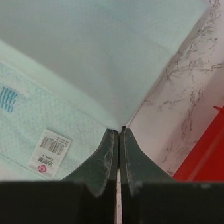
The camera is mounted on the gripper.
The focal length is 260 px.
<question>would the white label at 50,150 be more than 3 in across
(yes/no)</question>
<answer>no</answer>
